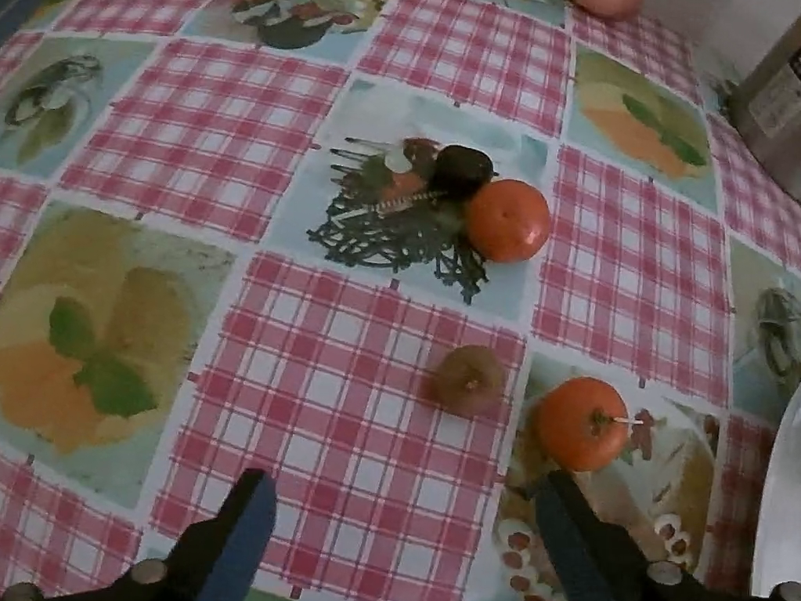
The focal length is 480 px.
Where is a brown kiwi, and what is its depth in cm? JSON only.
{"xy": [469, 381], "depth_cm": 17.0}
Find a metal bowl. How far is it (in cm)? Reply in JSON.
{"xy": [795, 530], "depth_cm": 19.5}
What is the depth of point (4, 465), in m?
0.15
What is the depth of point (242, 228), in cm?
20.0
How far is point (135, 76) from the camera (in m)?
0.22
